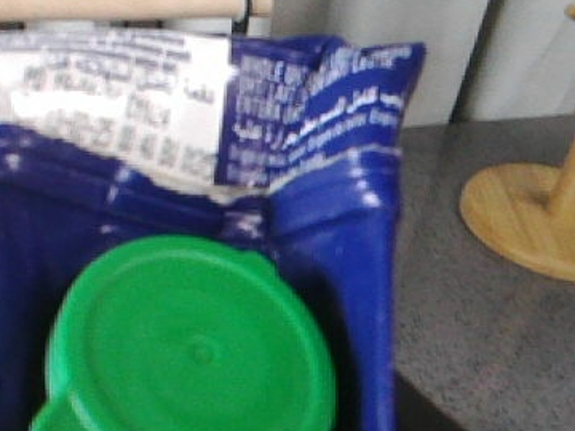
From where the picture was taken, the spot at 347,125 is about 9.1 centimeters away.
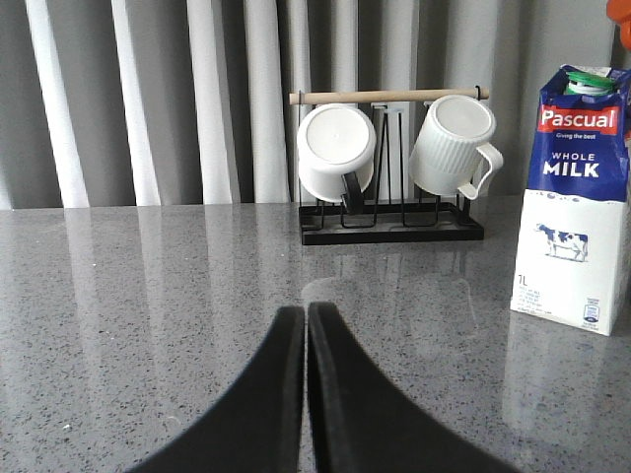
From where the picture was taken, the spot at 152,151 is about 75.6 centimeters away.
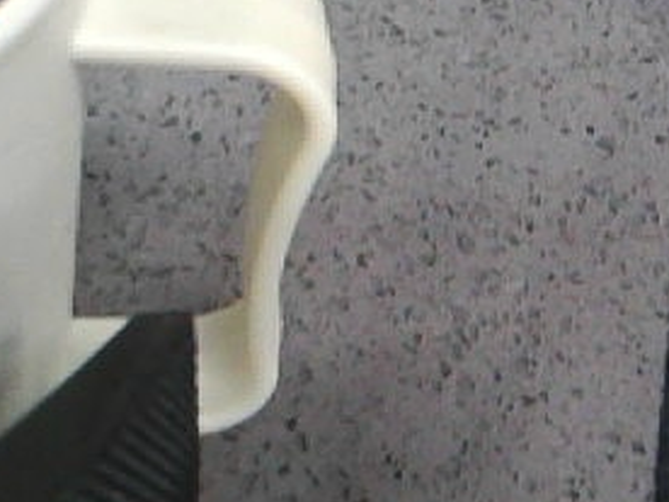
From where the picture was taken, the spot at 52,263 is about 13.5 centimeters away.
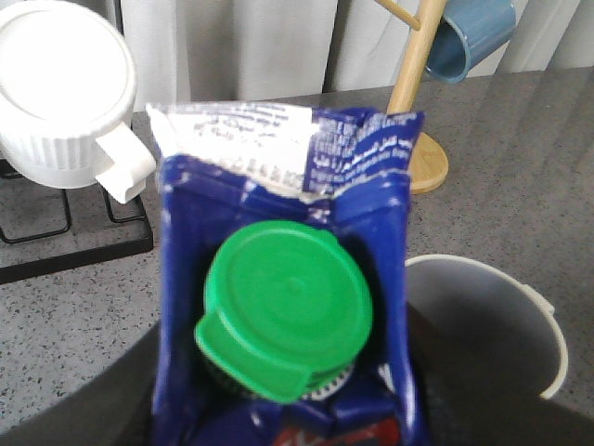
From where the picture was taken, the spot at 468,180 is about 46.5 centimeters away.
